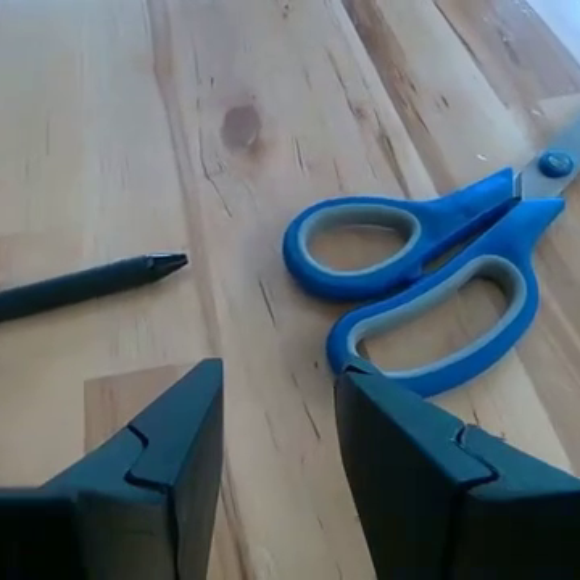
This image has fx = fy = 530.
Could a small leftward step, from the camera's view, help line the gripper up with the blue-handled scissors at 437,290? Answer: No.
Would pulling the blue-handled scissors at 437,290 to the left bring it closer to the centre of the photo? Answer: Yes.
